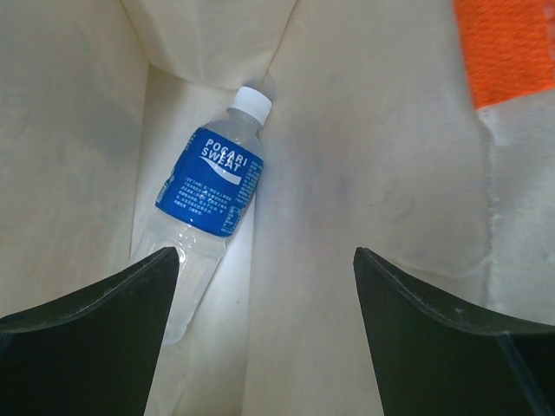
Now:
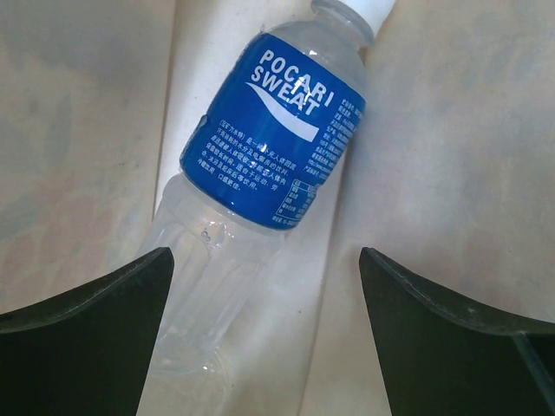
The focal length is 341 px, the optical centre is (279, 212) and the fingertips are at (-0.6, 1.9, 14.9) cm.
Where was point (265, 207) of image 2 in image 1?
[216, 223]
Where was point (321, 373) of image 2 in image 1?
[258, 350]
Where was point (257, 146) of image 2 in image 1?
[210, 190]
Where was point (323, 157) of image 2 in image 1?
[244, 192]
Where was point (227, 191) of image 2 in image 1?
[194, 216]
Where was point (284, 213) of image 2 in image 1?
[227, 226]
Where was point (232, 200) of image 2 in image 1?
[197, 221]
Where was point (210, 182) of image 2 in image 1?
[182, 213]
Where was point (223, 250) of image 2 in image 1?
[192, 252]
